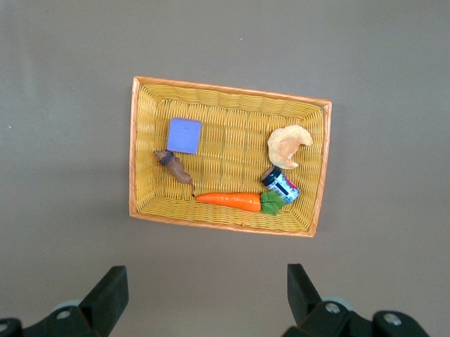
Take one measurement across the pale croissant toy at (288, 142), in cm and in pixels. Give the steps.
Physical size ~ 9.3 cm
Opposite edges: (275, 164), (299, 126)
Apparent size = sqrt((299 - 275)**2 + (164 - 126)**2) = 45 px
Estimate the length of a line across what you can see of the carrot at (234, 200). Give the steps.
Physical size ~ 13.9 cm
Opposite edges: (196, 197), (260, 203)
Apparent size = sqrt((260 - 196)**2 + (203 - 197)**2) = 64 px
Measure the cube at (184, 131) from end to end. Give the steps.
Physical size ~ 6.5 cm
Opposite edges: (181, 152), (186, 118)
Apparent size = sqrt((186 - 181)**2 + (152 - 118)**2) = 34 px
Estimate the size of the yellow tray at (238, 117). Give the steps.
Physical size ~ 39.0 cm
Opposite edges: (130, 147), (326, 170)
Apparent size = sqrt((326 - 130)**2 + (170 - 147)**2) = 197 px
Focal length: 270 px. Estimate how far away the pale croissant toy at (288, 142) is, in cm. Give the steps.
Depth = focal length * physical size / apparent size = 270 * 9.3 / 45 = 55.8 cm
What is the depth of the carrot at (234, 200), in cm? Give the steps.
Depth = focal length * physical size / apparent size = 270 * 13.9 / 64 = 58.6 cm
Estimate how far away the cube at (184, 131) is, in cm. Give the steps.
Depth = focal length * physical size / apparent size = 270 * 6.5 / 34 = 51.6 cm
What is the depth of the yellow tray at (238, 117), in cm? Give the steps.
Depth = focal length * physical size / apparent size = 270 * 39.0 / 197 = 53.5 cm
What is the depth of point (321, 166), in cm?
55.1
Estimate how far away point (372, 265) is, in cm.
63.7
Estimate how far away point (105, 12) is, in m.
0.559
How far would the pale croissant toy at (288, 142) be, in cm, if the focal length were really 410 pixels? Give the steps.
Depth = focal length * physical size / apparent size = 410 * 9.3 / 45 = 84.7 cm
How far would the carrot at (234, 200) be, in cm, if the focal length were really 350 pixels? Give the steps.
Depth = focal length * physical size / apparent size = 350 * 13.9 / 64 = 76.0 cm
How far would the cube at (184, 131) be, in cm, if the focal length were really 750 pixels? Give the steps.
Depth = focal length * physical size / apparent size = 750 * 6.5 / 34 = 143.4 cm
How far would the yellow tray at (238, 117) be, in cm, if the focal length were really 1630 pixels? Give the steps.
Depth = focal length * physical size / apparent size = 1630 * 39.0 / 197 = 322.7 cm
